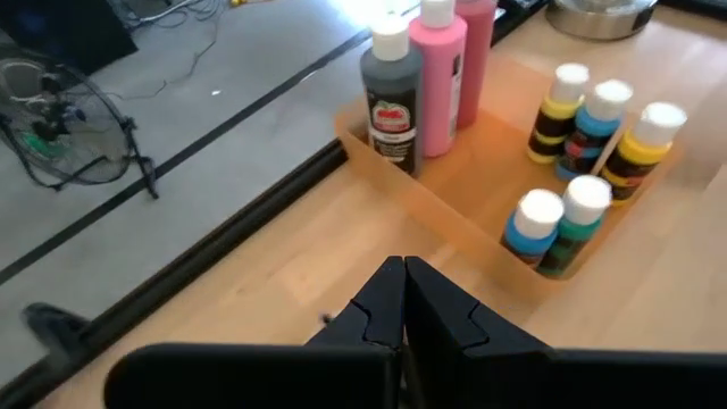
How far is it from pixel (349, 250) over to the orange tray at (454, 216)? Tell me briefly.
About 0.11m apart.
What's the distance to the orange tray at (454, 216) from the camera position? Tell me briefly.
The camera is 0.29m from the orange tray at (454, 216).
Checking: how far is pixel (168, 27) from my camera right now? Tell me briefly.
2.36m.
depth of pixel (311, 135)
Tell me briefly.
Somewhere near 1.65m.
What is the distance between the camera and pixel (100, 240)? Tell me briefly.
Estimated at 1.45m.
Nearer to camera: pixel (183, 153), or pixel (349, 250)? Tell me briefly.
Pixel (349, 250), it seems.
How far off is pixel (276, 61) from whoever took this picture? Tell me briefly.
Close to 2.00m.
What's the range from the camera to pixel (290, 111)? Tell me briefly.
The depth is 1.76m.
